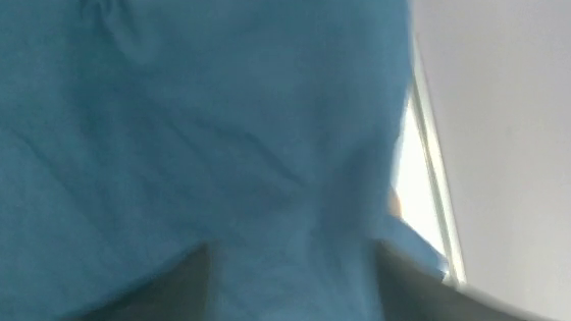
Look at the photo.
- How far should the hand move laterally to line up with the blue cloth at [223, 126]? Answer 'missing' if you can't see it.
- left by 2.4 centimeters
